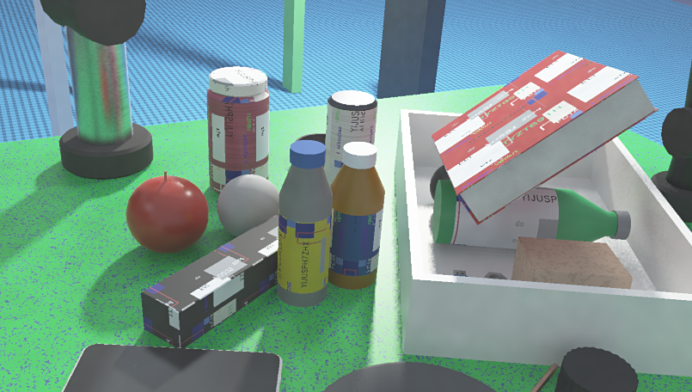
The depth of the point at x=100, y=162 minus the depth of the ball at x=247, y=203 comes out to 125 mm.
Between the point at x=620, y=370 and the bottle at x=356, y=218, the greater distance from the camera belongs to the bottle at x=356, y=218.
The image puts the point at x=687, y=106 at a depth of 801 mm.
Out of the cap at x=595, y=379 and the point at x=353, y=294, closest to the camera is the cap at x=595, y=379.
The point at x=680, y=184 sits 824 mm from the camera.
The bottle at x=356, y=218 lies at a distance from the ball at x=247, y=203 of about 124 mm.
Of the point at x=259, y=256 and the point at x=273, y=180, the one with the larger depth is the point at x=273, y=180.
